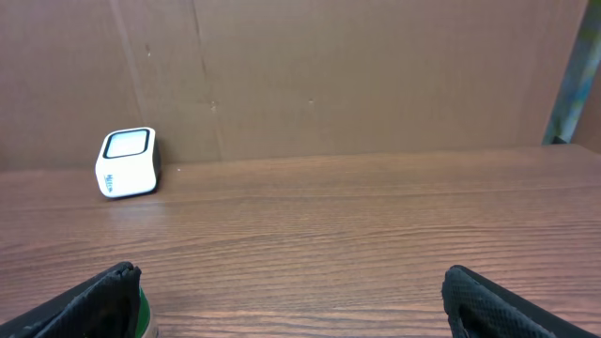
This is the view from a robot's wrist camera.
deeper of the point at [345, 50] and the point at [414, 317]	point at [345, 50]
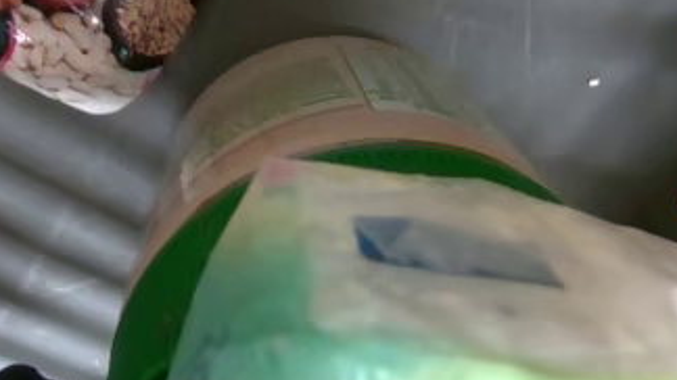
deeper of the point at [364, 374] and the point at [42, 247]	point at [42, 247]
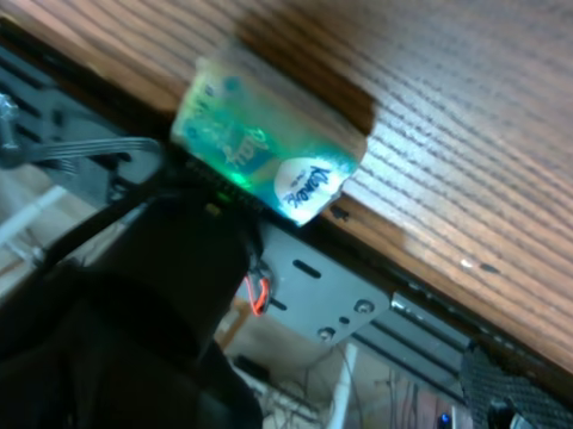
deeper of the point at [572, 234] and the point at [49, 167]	point at [49, 167]
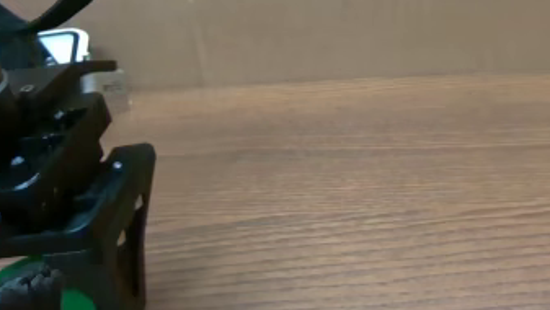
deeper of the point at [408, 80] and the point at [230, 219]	point at [408, 80]
